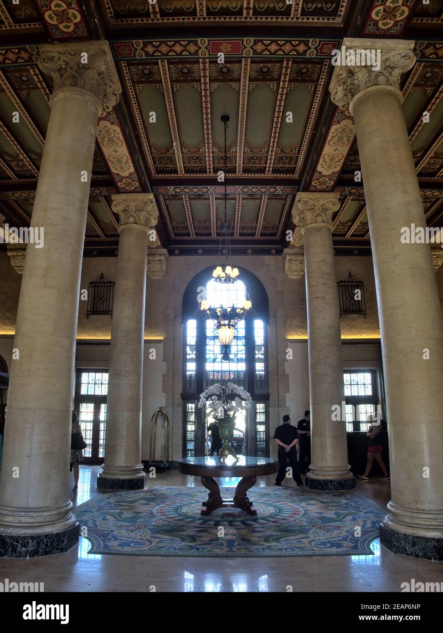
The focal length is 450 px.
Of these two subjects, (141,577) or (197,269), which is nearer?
(141,577)

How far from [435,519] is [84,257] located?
12.6 meters

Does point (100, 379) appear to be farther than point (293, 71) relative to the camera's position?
Yes

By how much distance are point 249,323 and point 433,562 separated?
33.0ft

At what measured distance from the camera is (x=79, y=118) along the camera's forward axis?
5.80m

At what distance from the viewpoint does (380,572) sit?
4051 mm

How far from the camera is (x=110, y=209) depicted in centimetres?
1179

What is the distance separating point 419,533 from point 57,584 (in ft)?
11.1

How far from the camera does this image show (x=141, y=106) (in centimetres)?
797

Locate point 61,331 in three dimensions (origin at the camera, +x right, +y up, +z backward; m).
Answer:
(-1.80, -0.17, -5.07)

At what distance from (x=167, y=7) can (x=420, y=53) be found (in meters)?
3.70

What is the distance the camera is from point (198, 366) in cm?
1369

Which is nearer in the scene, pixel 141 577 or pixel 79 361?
pixel 141 577

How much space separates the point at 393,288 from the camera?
5152 mm

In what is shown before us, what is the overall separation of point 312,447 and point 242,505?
273 cm

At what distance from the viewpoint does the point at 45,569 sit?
4.06 m

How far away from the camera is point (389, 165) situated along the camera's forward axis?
18.0ft

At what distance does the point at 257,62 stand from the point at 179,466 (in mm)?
6342

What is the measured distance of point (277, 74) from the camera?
7.34 m

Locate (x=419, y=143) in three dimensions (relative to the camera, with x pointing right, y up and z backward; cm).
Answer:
(400, 349, -906)

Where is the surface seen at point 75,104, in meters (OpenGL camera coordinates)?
(-1.89, 2.75, -5.83)
